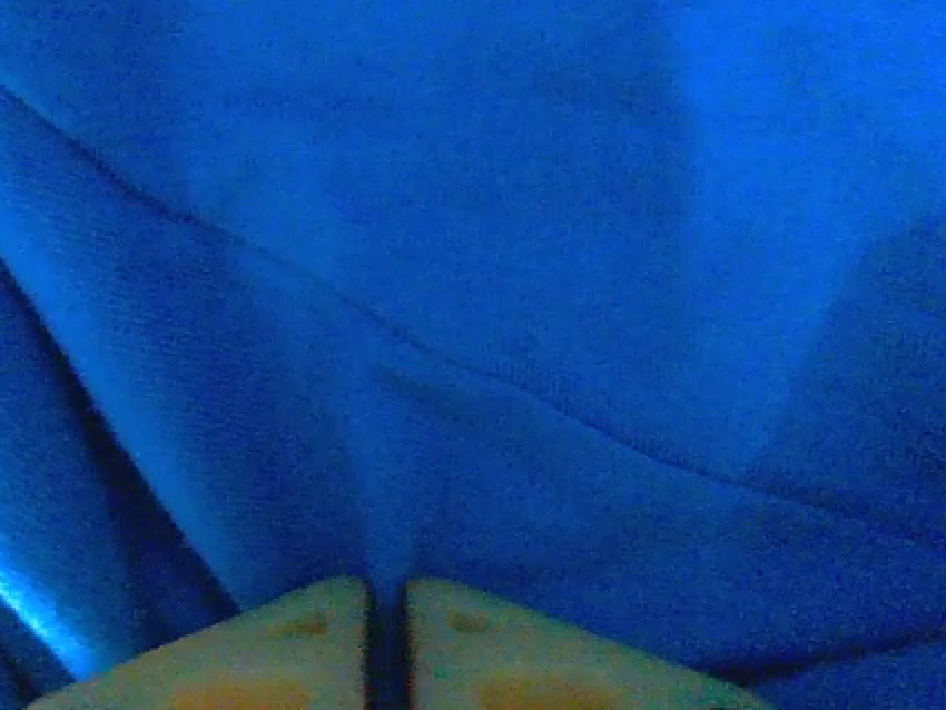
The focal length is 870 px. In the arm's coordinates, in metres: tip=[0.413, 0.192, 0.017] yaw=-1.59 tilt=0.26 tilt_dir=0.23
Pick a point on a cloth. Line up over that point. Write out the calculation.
Cloth: at (395, 203)
Spot straight below the gripper: (388, 621)
Error right in the picture ≈ 0.001 m
Error up in the picture ≈ 0.045 m
Picture right, in the arm's axes = (cos(yaw), sin(yaw)) = (cos(-1.59), sin(-1.59)) = (-0.019, -1.000)
Picture up, in the arm's axes = (-sin(yaw), cos(yaw)) = (1.000, -0.019)
Move = error right × picture right + error up × picture up = 0.001 × (-0.019, -1.000) + 0.045 × (1.000, -0.019) = (0.045, -0.002) m
Goal = tip + move = (0.413, 0.192) + (0.045, -0.002) = (0.458, 0.190) m
Distance to move = √(0.045² + (-0.002)²) = 0.045 m
Lined up before moving (within 0.02 m)? 0.045 ≥ 0.02, so no
